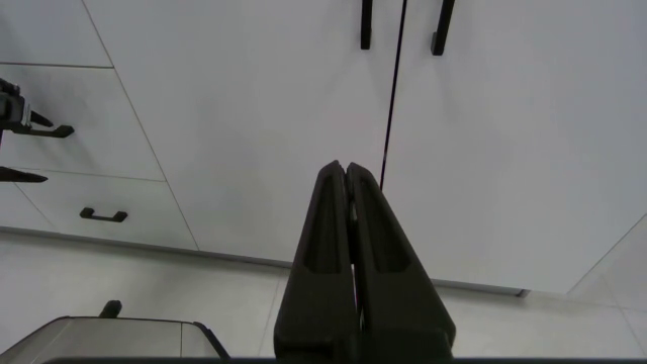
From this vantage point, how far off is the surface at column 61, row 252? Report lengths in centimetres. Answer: 85.8
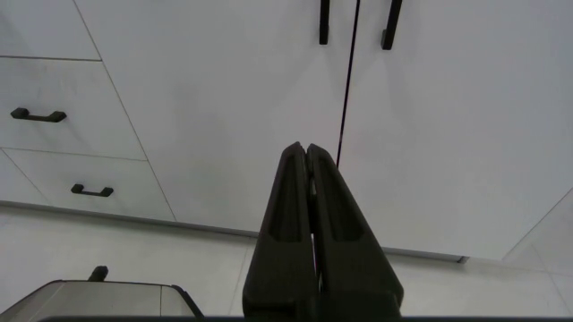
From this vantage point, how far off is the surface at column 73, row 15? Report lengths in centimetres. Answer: 40.6
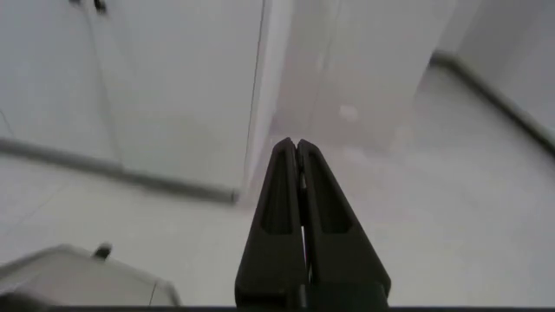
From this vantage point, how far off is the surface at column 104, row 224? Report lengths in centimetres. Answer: 83.0
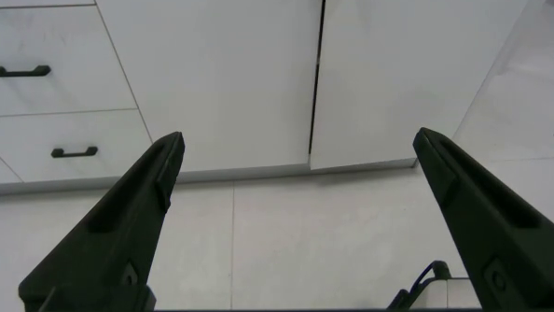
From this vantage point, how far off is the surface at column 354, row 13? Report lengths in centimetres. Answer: 54.5
